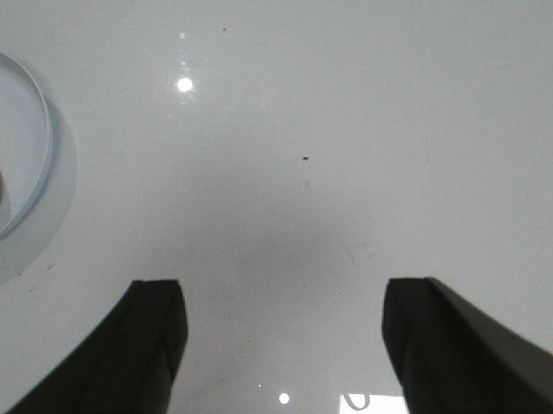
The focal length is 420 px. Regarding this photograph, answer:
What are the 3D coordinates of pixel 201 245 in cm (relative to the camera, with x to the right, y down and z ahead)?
(-5.4, 3.6, 31.7)

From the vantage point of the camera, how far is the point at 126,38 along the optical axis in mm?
363

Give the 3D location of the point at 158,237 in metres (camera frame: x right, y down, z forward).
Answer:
(-0.086, 0.031, 0.320)

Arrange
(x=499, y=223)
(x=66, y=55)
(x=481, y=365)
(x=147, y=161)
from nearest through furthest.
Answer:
(x=481, y=365)
(x=499, y=223)
(x=147, y=161)
(x=66, y=55)

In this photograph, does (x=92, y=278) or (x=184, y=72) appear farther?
(x=184, y=72)

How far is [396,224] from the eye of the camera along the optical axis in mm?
312

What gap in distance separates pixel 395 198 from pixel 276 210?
0.089 metres

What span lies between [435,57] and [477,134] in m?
0.071

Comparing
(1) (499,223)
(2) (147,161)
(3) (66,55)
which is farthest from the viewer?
(3) (66,55)

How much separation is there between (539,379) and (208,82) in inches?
12.63

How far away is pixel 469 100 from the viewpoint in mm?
332

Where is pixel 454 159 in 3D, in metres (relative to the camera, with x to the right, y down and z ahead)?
(0.136, -0.029, 0.321)

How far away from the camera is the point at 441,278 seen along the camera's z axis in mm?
302

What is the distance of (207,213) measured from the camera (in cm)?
32.2

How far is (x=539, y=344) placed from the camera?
287mm

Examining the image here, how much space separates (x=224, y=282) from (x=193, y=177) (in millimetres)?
84

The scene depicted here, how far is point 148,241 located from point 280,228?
3.92 inches

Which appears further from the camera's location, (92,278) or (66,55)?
(66,55)

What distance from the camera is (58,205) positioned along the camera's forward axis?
331mm

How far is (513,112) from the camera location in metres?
0.327

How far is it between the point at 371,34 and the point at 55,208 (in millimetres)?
286

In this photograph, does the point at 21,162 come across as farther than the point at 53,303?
Yes

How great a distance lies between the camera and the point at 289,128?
1.099ft
